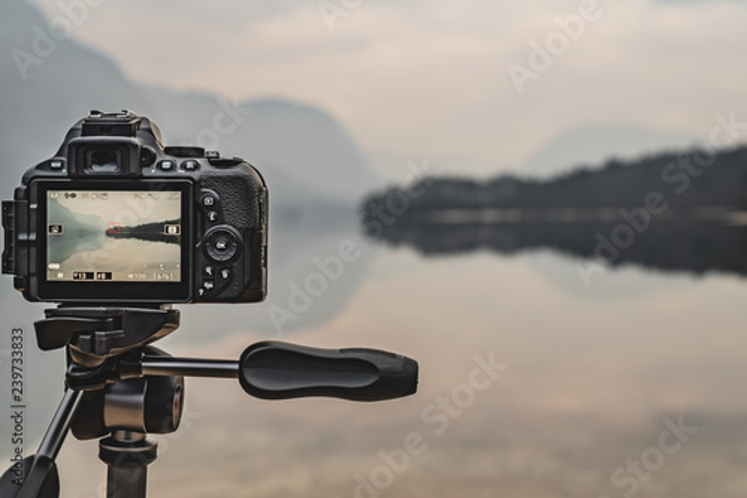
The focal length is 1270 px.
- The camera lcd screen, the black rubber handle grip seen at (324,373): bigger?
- The black rubber handle grip, at its longest.
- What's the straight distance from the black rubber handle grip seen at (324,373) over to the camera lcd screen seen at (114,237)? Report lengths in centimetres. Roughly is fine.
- The distance is about 13cm.
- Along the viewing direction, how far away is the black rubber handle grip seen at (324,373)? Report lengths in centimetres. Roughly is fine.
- It's about 64cm away.
